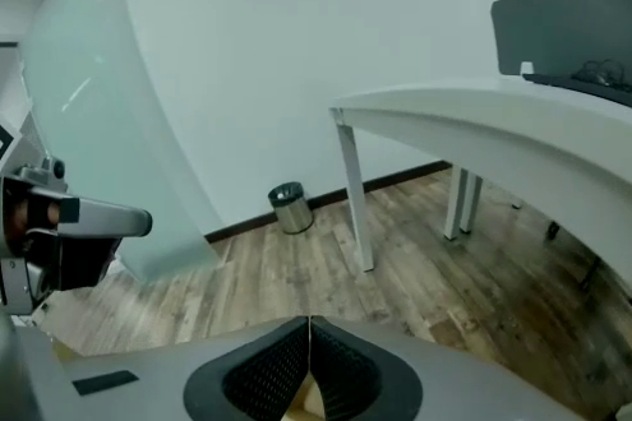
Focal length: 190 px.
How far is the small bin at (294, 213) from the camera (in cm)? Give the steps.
Physical span ≈ 35.0 cm
Edge pixels: (282, 185), (301, 231)
Apparent span = √((301 - 282)² + (231 - 185)²) = 50 px
Depth = focal length · physical span / apparent span = 190 · 35.0 / 50 = 133.0 cm
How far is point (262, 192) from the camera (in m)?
1.39
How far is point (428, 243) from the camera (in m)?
0.94
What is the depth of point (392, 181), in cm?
149.4
